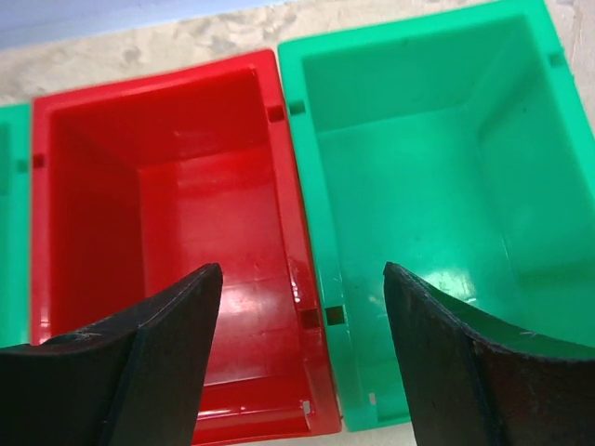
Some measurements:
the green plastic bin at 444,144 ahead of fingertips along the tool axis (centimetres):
10.6
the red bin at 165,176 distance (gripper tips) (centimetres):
13.7
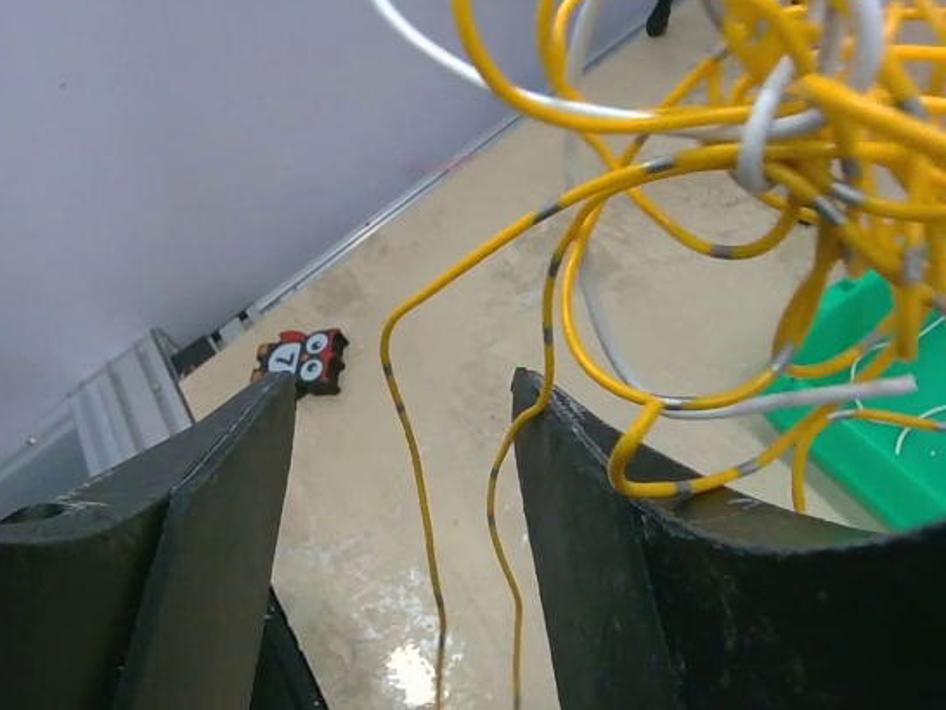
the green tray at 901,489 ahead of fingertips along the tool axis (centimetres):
4.8
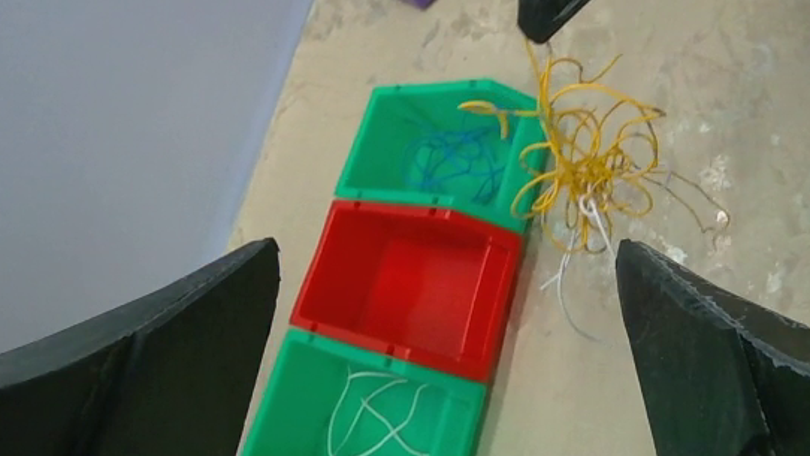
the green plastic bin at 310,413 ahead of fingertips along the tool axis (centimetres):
9.5
